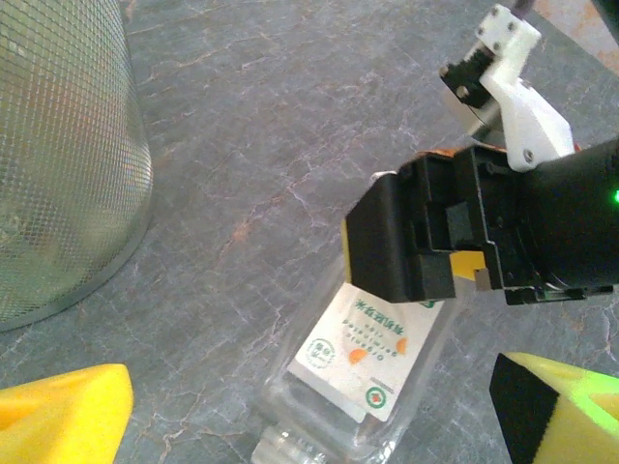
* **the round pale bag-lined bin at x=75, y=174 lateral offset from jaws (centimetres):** 11.8 left
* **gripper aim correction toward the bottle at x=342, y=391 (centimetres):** 1.8 right / 9.4 down
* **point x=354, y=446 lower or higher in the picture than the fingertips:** lower
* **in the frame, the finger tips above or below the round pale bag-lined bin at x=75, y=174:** below
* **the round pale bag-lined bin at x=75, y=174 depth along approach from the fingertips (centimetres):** 11.3
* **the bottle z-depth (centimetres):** 20.5
